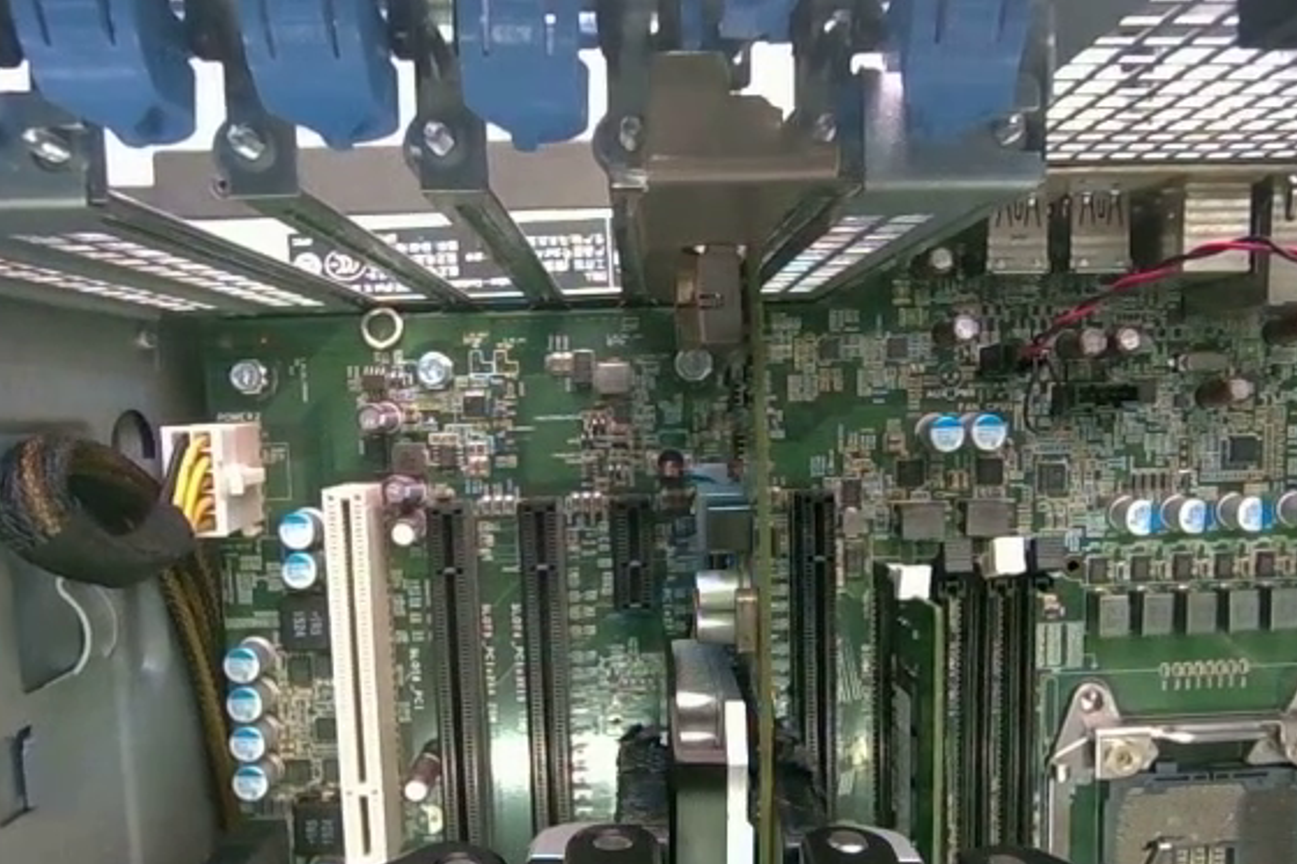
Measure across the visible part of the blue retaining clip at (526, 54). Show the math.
True span ≈ 1.1 cm
Edge pixels: (458, 60), (578, 51)
Span in pixels = √((578 - 458)² + (60 - 51)²) = 120 px
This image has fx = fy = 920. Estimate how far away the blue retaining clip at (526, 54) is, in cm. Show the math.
Distance from the camera = focal length × true span / span in pixels = 920 × 1.1 / 120 = 8.4 cm
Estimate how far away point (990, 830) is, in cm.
21.7
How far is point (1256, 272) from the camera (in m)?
0.184
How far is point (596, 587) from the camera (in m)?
0.211
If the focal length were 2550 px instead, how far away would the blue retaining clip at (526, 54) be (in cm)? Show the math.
Distance from the camera = focal length × true span / span in pixels = 2550 × 1.1 / 120 = 23.4 cm
